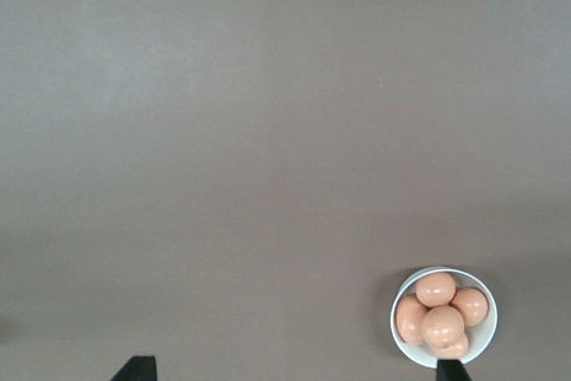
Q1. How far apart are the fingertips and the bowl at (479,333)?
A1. The bowl at (479,333) lies roughly 420 mm from the fingertips.

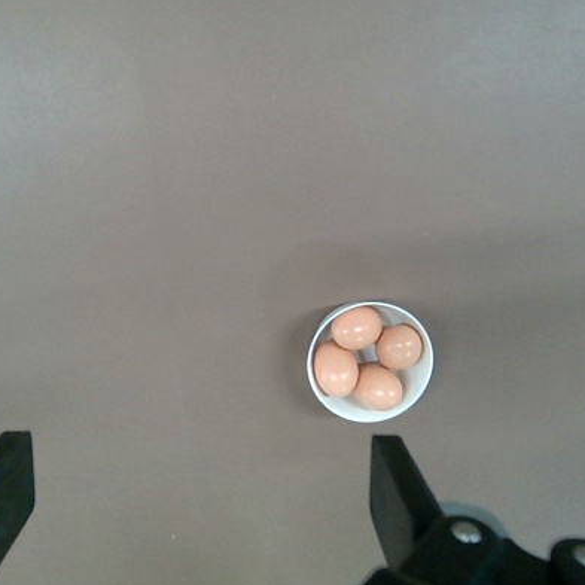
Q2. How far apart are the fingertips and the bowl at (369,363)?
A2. The bowl at (369,363) lies roughly 412 mm from the fingertips.

